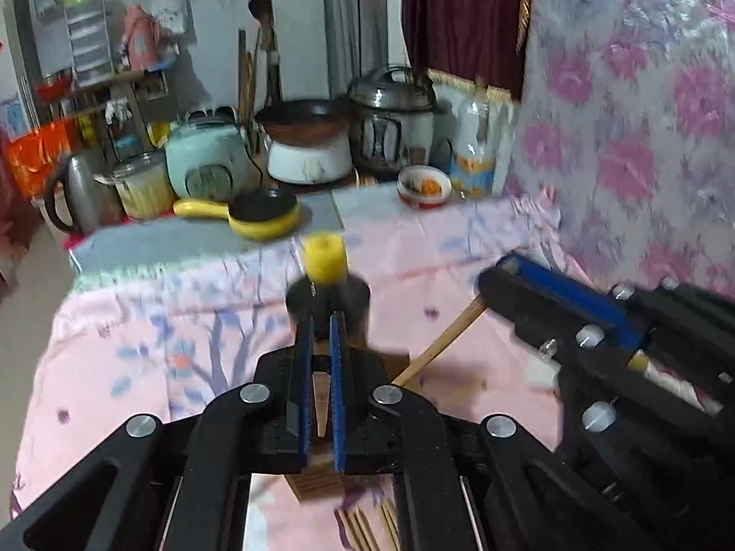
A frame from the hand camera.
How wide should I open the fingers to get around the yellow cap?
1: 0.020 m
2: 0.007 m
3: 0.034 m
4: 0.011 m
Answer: 3
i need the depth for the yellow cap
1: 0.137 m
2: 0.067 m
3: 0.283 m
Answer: 3
